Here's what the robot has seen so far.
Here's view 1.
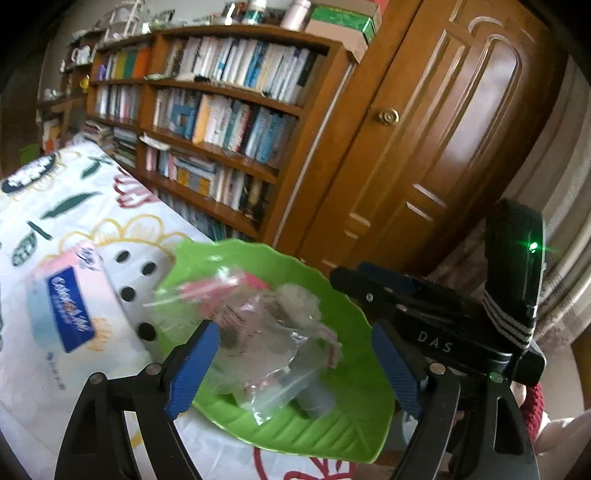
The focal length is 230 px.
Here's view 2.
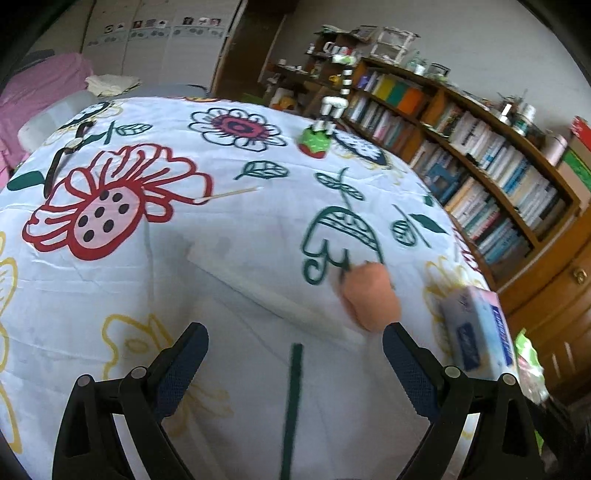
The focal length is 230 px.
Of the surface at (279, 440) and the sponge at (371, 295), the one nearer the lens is the surface at (279, 440).
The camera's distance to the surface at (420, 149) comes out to 96.4 cm.
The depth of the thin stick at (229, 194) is 19.7 cm.
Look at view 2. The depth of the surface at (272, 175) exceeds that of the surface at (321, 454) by 13.8 cm.
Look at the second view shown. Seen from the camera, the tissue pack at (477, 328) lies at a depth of 16.1 cm.
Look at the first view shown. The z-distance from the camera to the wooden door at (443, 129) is 62.0 cm.
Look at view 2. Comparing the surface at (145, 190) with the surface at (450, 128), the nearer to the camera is the surface at (145, 190).
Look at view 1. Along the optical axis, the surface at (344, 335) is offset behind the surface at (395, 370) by 14.2 cm.
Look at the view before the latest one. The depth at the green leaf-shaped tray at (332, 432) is 15.5 cm.
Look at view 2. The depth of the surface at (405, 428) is 12.4 cm.
